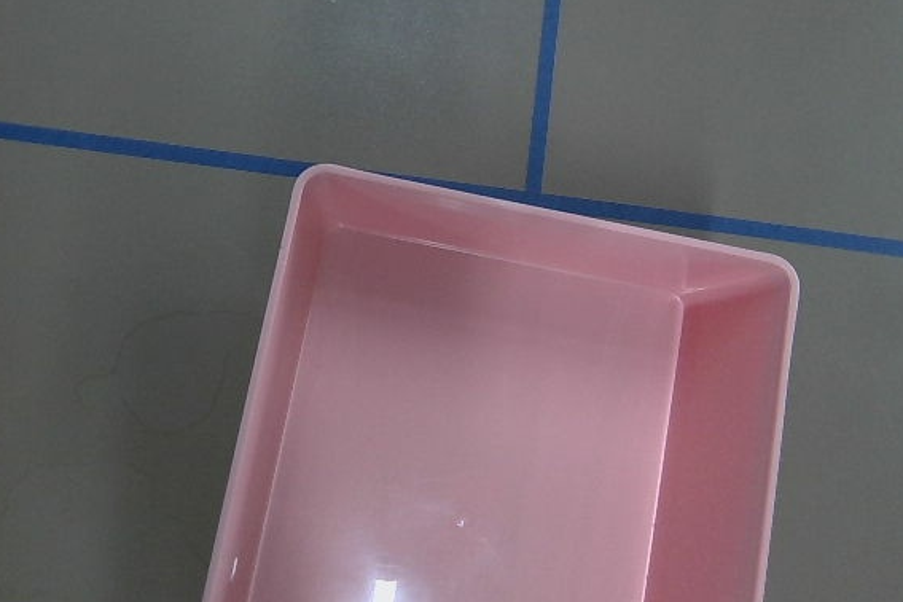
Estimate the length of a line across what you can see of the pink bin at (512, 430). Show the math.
Real span ≈ 24.7 cm
Opposite edges: (246, 400), (771, 506)
Span in pixels = √((771 − 246)² + (506 − 400)²) = 536 px
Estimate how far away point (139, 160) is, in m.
0.44
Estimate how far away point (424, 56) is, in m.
0.46
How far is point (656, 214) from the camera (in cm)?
46.1
